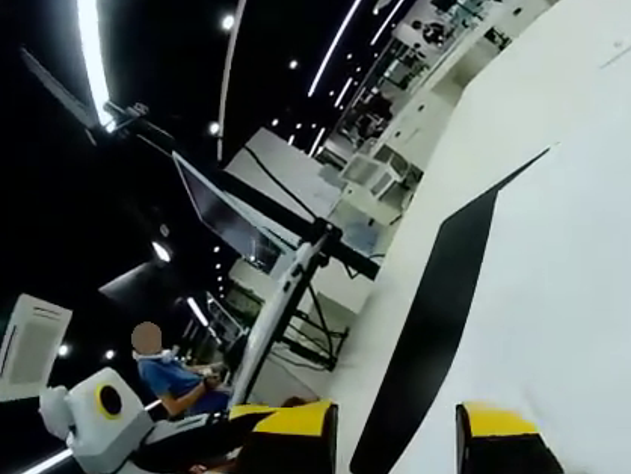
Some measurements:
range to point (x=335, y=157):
529.2 cm
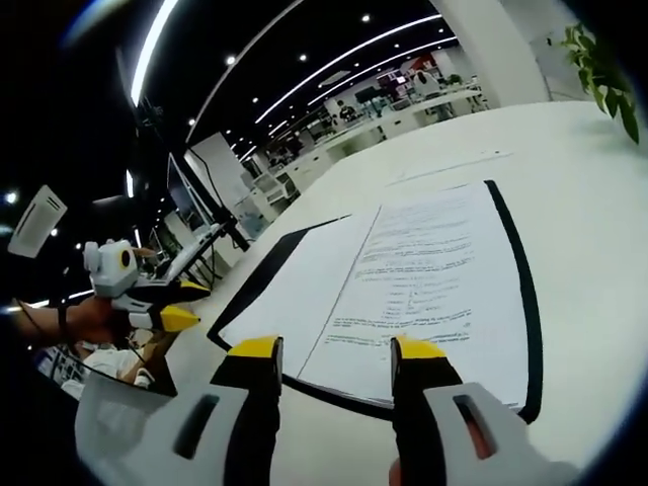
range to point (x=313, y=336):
20.9 cm
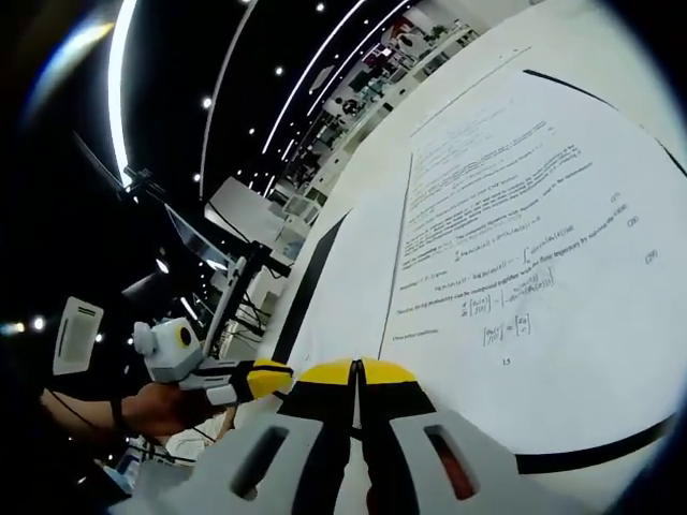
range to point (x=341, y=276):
25.5 cm
